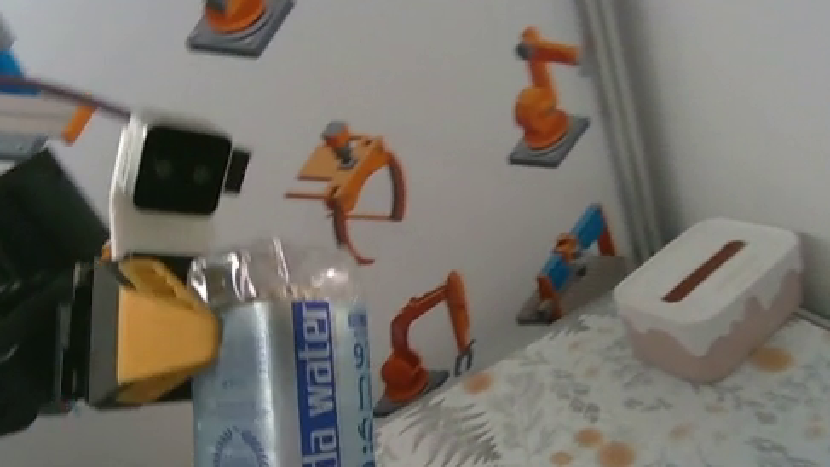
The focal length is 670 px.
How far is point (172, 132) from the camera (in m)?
0.29
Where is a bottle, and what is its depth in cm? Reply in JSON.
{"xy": [280, 440], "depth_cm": 22.2}
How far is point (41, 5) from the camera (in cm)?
65.2
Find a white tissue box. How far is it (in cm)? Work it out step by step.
Position in the image: (708, 295)
Opposite edges: (640, 357), (788, 230)
Size in the image = sqrt((788 - 640)^2 + (357 - 230)^2) = 195 px
Real size ≈ 21.4 cm
Distance from the camera = focal length * real size / size in the image = 670 * 21.4 / 195 = 73.5 cm
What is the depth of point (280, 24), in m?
0.73
